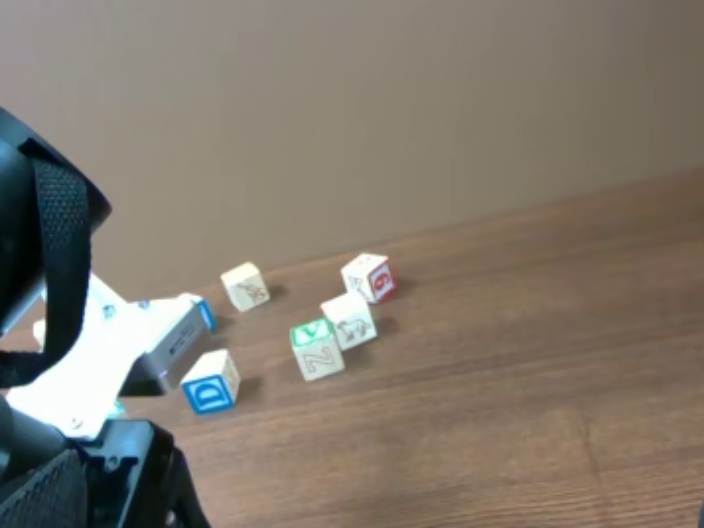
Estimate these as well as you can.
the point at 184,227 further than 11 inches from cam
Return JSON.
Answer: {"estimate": true}
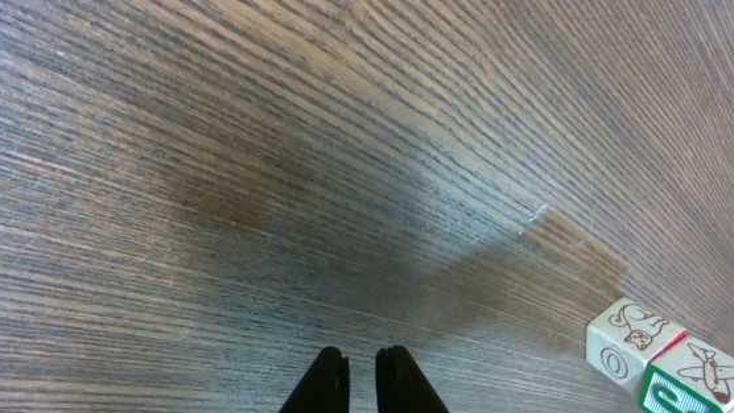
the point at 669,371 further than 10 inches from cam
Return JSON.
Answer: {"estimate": false}
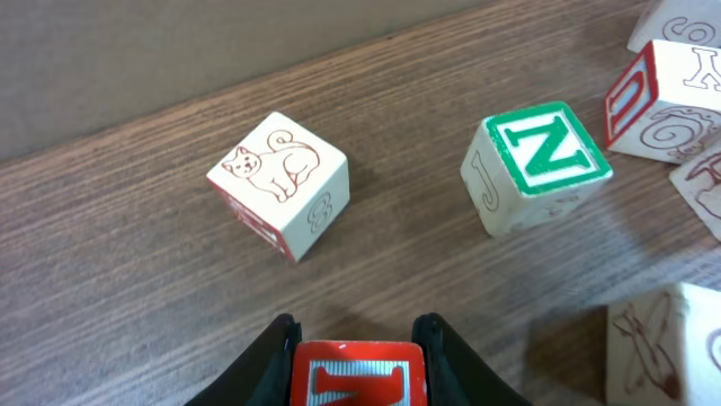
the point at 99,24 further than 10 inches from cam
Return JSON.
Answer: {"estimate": false}
